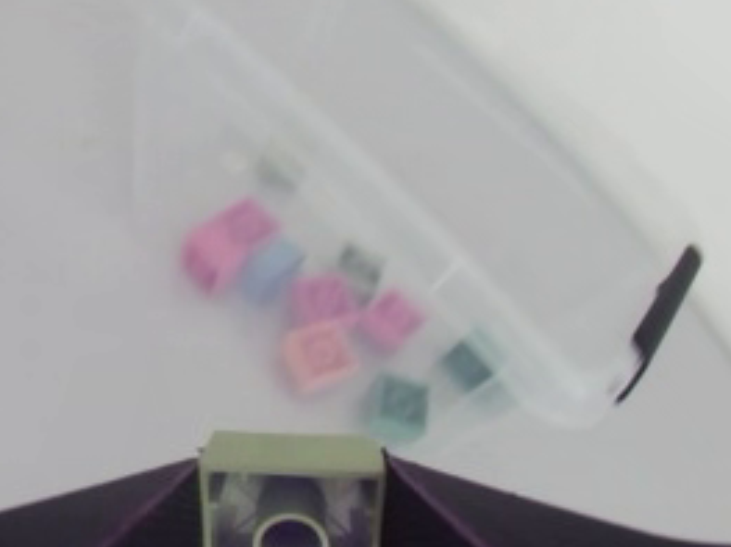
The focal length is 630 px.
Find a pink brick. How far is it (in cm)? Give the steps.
Location: (315, 348)
Endpoints: (287, 369), (348, 342)
Size in pixels = √((348 − 287)² + (369 − 342)²) = 67 px
Real size ≈ 3.7 cm
Distance from the camera = focal length × real size / size in pixels = 630 × 3.7 / 67 = 34.8 cm
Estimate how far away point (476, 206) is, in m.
0.483
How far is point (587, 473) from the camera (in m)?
0.399
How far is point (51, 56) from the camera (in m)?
0.451
